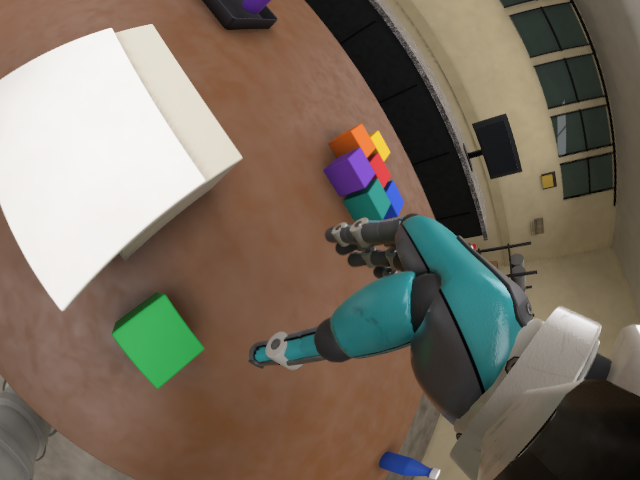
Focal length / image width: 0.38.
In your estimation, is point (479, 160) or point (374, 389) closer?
point (374, 389)

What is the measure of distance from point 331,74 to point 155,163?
19.31 inches

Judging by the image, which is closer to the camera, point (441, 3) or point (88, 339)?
point (88, 339)

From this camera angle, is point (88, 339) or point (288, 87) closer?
point (88, 339)

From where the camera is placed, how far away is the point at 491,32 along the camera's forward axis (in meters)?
2.049

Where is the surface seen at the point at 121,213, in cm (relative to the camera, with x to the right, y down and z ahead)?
(-11.7, -1.6, 10.8)

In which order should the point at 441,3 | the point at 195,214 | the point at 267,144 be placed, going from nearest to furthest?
1. the point at 195,214
2. the point at 267,144
3. the point at 441,3

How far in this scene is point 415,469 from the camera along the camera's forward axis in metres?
0.315

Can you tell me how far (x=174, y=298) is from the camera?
19.6 centimetres

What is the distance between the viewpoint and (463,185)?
1.993 meters

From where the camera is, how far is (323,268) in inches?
13.60

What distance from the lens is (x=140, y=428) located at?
0.133 metres

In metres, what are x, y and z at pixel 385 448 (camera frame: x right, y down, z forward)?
(0.151, 0.480, 0.393)

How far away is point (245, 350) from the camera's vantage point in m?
0.238

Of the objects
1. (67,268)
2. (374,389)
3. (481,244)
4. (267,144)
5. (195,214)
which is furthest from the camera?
(481,244)

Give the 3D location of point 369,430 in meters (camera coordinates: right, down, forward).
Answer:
(0.097, 0.375, 0.363)

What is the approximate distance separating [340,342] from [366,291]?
0.63 inches

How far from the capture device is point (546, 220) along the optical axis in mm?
3394

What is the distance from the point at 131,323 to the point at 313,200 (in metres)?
0.284

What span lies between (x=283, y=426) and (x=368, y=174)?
1.291 ft

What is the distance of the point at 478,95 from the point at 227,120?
14.586ft

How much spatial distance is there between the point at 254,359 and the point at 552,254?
6.412 metres

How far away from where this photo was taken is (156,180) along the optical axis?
126 mm
